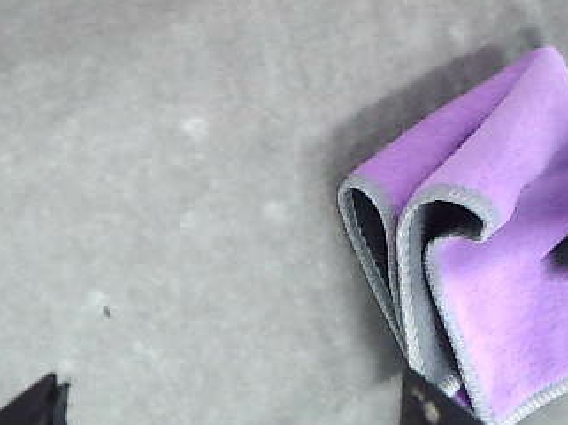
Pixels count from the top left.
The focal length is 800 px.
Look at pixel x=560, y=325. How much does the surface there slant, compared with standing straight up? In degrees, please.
78
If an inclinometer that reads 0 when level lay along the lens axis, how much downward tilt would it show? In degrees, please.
59
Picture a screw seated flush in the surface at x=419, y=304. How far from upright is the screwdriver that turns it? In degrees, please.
26
